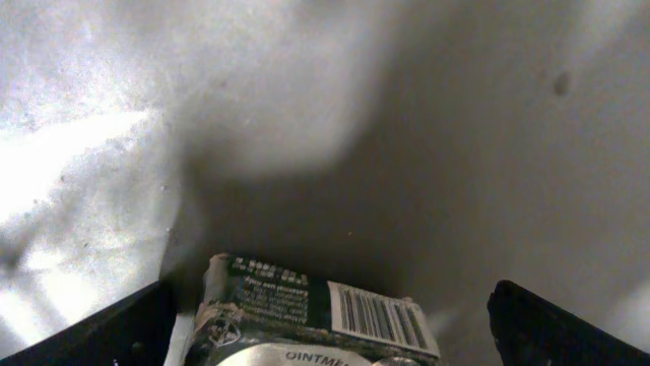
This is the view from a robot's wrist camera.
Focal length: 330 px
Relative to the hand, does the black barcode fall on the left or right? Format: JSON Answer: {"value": "right"}
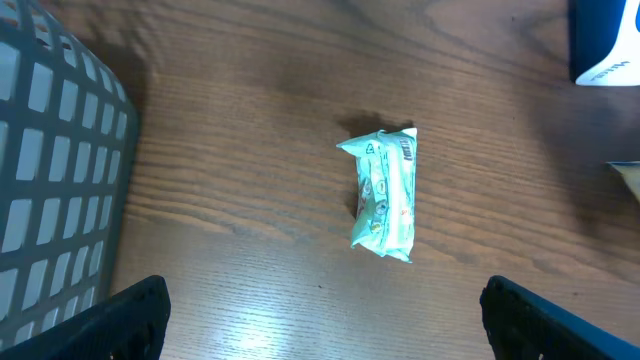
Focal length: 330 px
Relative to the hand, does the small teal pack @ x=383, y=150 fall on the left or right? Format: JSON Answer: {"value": "right"}
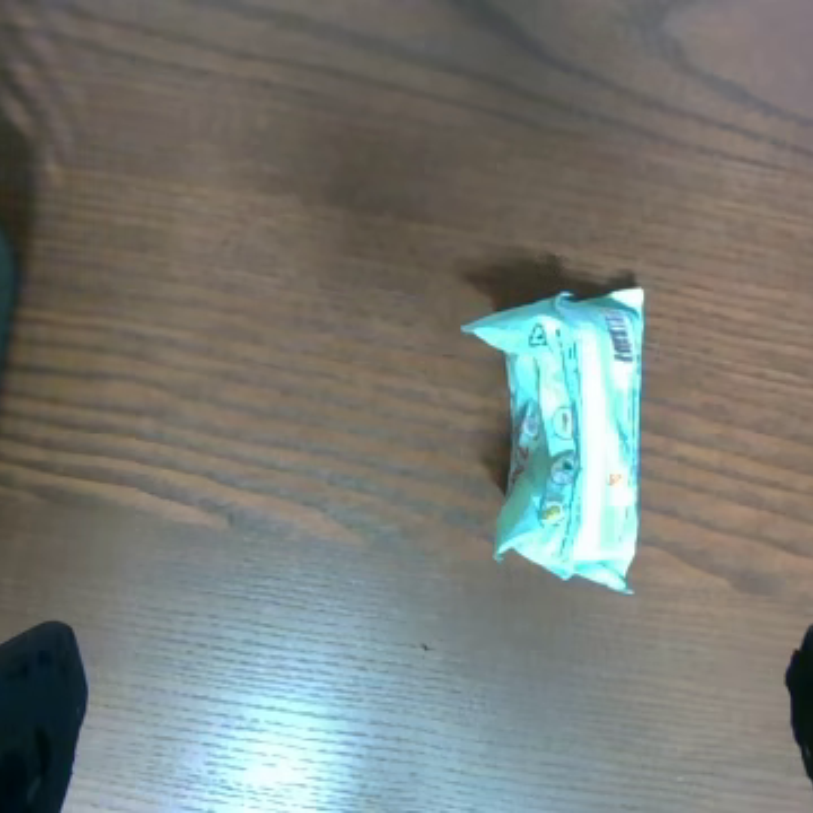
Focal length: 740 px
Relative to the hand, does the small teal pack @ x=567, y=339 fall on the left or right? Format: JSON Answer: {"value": "right"}
